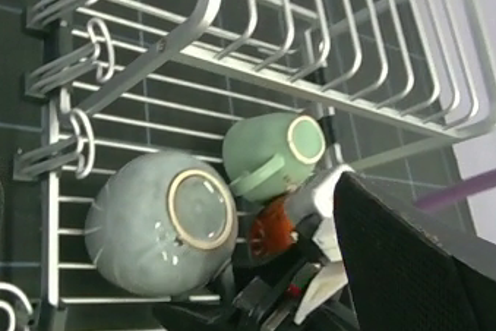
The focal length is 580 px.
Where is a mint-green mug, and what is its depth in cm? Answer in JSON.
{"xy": [271, 151], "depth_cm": 49.2}
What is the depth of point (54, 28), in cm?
41.5
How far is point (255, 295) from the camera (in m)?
0.31
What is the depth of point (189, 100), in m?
0.58
